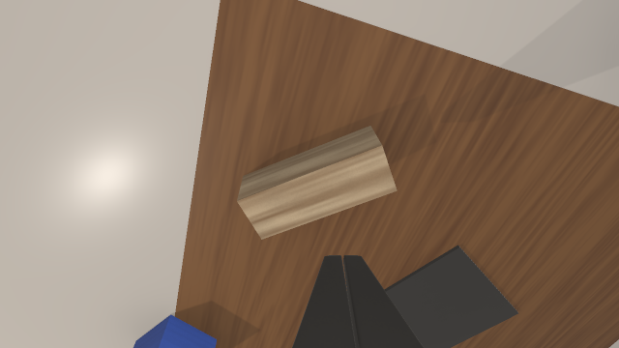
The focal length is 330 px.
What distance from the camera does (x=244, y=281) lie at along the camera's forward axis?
0.719 ft

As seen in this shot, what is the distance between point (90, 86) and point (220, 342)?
0.655ft

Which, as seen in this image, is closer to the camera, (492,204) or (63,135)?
(63,135)

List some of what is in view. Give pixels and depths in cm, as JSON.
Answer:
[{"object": "tile", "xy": [449, 301], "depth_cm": 23.6}, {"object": "block", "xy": [316, 183], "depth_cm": 15.5}]

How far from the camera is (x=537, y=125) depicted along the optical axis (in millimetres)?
172

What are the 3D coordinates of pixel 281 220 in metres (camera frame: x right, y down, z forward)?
(-0.014, 0.024, 0.165)

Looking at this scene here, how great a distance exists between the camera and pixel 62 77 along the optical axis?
0.148 m

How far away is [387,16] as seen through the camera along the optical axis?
14.3 cm

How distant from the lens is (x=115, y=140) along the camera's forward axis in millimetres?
165

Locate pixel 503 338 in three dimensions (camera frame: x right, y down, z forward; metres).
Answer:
(0.159, 0.135, 0.267)

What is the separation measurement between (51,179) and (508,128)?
0.799ft

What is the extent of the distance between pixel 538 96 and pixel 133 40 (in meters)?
0.194

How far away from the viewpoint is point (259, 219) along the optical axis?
0.537ft

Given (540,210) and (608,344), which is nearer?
(540,210)

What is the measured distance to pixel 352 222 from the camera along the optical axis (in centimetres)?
19.9

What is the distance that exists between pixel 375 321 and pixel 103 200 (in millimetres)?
161

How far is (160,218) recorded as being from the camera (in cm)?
19.0
